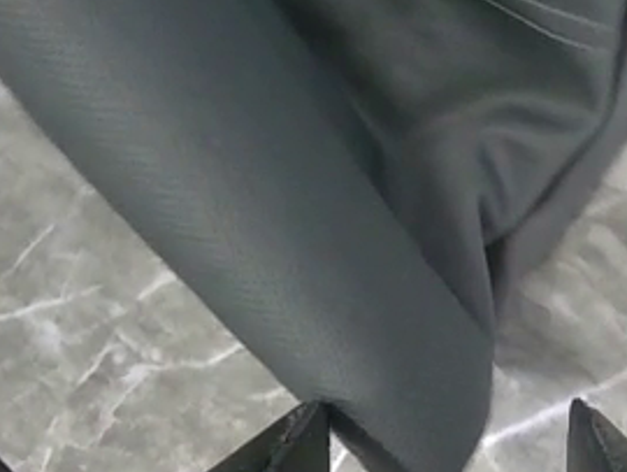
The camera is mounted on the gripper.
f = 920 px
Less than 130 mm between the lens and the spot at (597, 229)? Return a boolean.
False

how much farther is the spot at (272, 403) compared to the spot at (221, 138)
120 mm

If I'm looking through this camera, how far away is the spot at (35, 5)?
155 mm

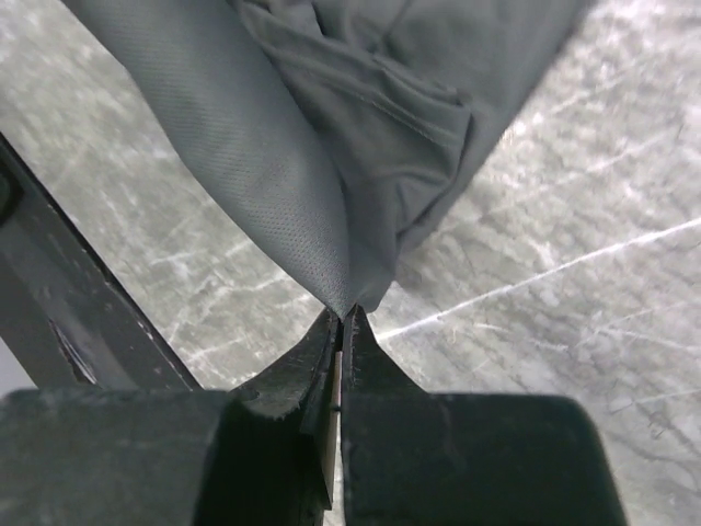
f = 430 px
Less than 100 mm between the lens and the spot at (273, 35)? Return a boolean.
False

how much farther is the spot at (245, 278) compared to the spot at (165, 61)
134 mm

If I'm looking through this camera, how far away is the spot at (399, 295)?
244 mm

